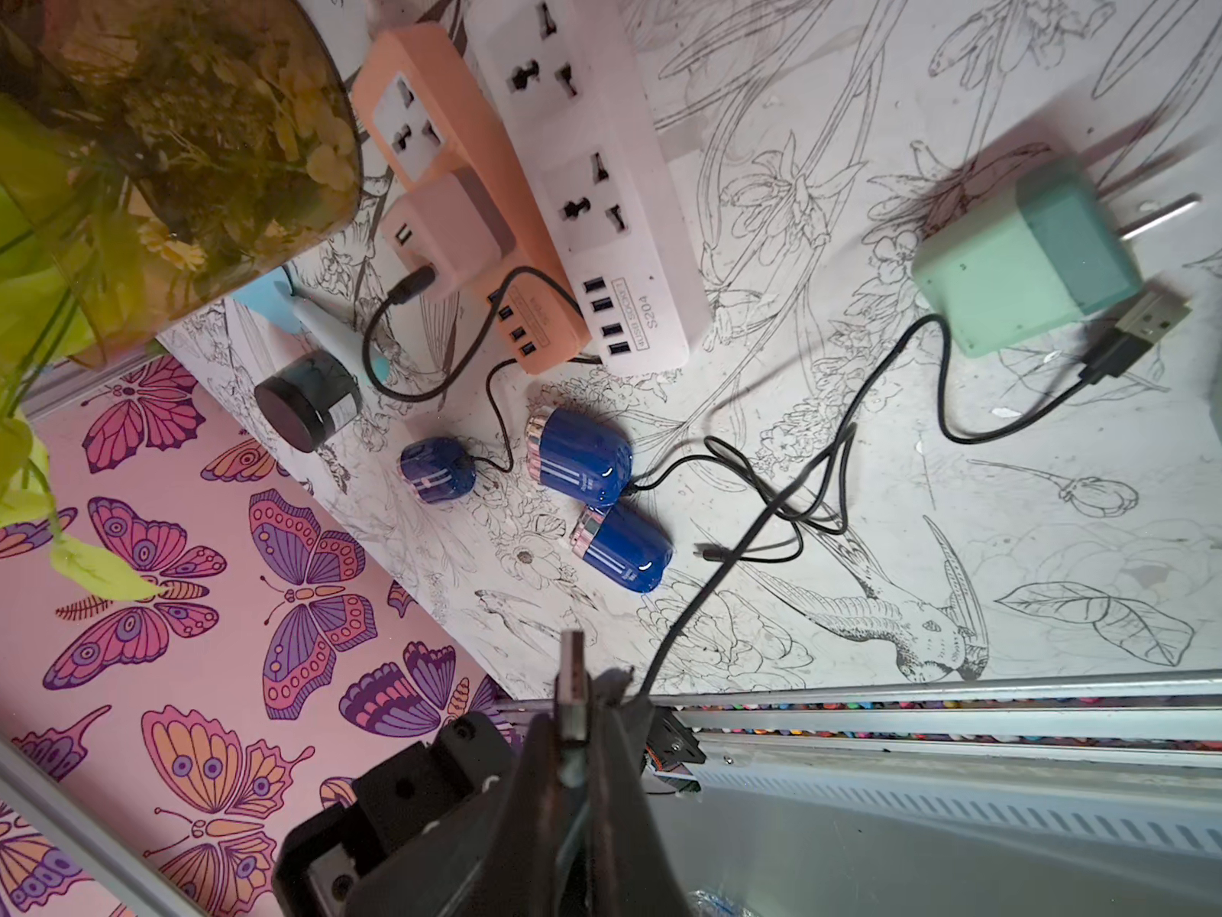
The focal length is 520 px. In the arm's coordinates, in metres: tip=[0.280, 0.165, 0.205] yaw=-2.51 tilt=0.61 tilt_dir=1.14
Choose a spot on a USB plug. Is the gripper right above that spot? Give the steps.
USB plug: pixel (570, 674)
Where the gripper would land: (591, 711)
Error right in the picture ≈ -0.009 m
Error up in the picture ≈ -0.005 m (measured parallel to the ground, though from here the point appears above the landing spot)
Picture right, in the arm's axes = (cos(yaw), sin(yaw)) = (cos(-2.51), sin(-2.51)) = (-0.807, -0.590)
Picture up, in the arm's axes = (-sin(yaw), cos(yaw)) = (0.590, -0.807)
Move = error right × picture right + error up × picture up = -0.009 × (-0.807, -0.590) + (-0.005) × (0.590, -0.807) = (0.004, 0.009) m
Goal = tip + move = (0.280, 0.165) + (0.004, 0.009) = (0.284, 0.174) m
Length of the move = √(0.004² + 0.009²) = 0.010 m
Lined up (within 0.02 m)? 0.010 < 0.02, so yes
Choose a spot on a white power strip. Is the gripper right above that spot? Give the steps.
White power strip: pixel (589, 198)
Where the gripper would land: (591, 711)
Error right in the picture ≈ -0.096 m
Error up in the picture ≈ 0.026 m
Picture right, in the arm's axes = (cos(yaw), sin(yaw)) = (cos(-2.51), sin(-2.51)) = (-0.807, -0.590)
Picture up, in the arm's axes = (-sin(yaw), cos(yaw)) = (0.590, -0.807)
Move = error right × picture right + error up × picture up = -0.096 × (-0.807, -0.590) + 0.026 × (0.590, -0.807) = (0.093, 0.036) m
Goal = tip + move = (0.280, 0.165) + (0.093, 0.036) = (0.373, 0.201) m
Length of the move = √(0.093² + 0.036²) = 0.100 m
Lined up (within 0.02 m)? 0.100 ≥ 0.02, so no
